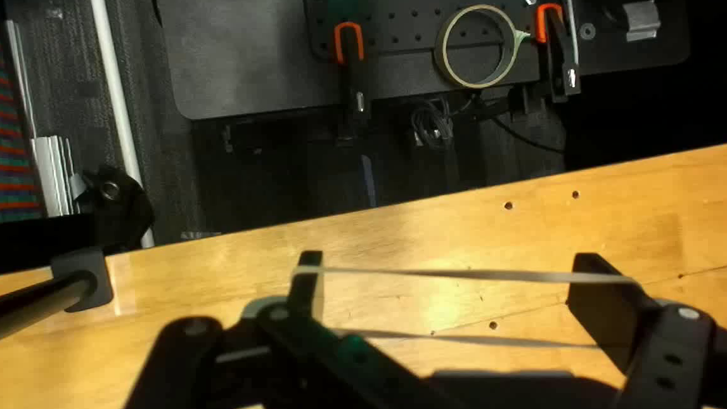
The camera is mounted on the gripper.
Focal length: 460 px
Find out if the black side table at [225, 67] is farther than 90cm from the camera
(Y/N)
N

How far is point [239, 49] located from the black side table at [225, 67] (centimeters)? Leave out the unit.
2.6

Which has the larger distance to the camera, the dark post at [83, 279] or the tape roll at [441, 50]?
tape roll

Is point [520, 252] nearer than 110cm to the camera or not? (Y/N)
Y

